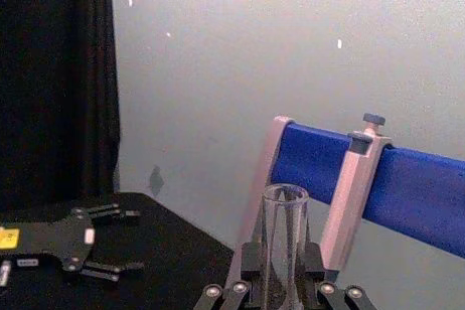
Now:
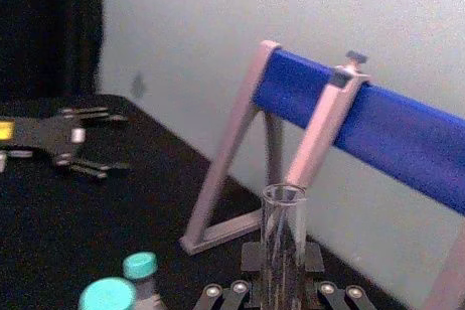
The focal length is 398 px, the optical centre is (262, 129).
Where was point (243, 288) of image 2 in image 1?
on the gripper
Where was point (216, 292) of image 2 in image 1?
on the gripper
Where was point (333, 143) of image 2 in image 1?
[363, 214]
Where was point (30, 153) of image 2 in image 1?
[37, 261]
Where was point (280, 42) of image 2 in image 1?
[292, 117]
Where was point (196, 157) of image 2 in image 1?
[218, 248]
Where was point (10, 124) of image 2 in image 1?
[18, 231]
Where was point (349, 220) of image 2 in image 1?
[393, 307]
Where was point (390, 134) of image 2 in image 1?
[424, 198]
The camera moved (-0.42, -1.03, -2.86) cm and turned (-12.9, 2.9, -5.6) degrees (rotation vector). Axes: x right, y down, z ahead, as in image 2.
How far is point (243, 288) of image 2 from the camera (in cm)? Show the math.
Same point in image 1: it moves with the camera, so can't triangulate
Estimated depth ≈ 13.8 cm
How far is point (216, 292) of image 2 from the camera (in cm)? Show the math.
Same point in image 1: it moves with the camera, so can't triangulate
Estimated depth ≈ 13.4 cm
